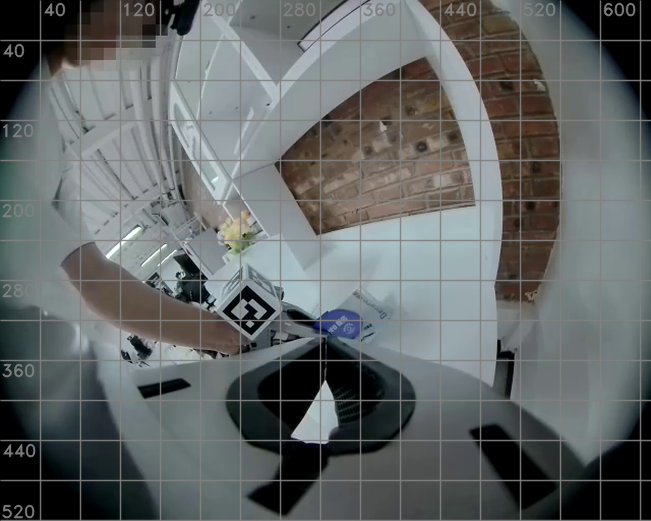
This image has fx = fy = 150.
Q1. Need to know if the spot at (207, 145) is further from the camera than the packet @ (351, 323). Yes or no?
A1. yes

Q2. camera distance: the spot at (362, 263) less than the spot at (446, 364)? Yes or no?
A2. no

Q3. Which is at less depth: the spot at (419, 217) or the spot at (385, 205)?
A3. Pretty sure it's the spot at (419, 217).

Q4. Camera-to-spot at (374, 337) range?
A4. I'd estimate 30 cm.

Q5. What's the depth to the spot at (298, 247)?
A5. 74 cm or so.

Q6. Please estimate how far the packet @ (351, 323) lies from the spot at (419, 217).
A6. Just about 41 cm.

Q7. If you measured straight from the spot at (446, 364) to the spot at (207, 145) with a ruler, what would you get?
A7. It's about 95 cm.

